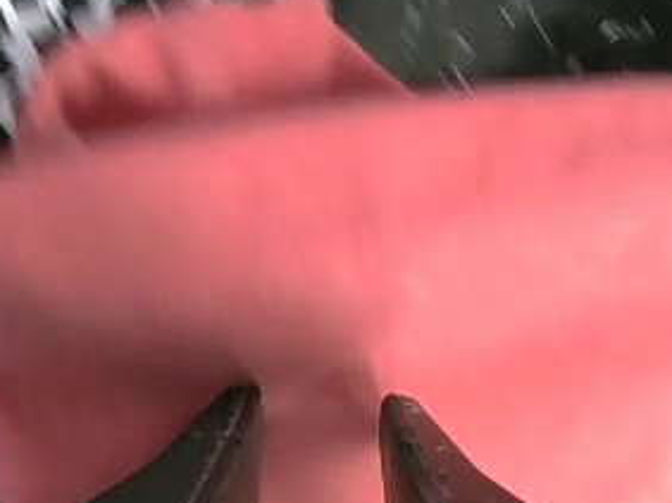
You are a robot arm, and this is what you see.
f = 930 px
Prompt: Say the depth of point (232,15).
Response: Point (232,15) appears at a camera distance of 14.4 cm.

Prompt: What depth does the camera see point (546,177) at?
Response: The estimated depth of point (546,177) from the camera is 16.2 cm.

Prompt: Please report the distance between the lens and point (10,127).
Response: The scene depth at point (10,127) is 13.6 cm.

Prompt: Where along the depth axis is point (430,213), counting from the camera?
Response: The picture puts point (430,213) at a depth of 15.3 cm.

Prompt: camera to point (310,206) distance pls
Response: The estimated depth of point (310,206) from the camera is 14.5 cm.

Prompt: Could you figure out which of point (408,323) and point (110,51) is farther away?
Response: For point (408,323) versus point (110,51), the deeper object is point (408,323).

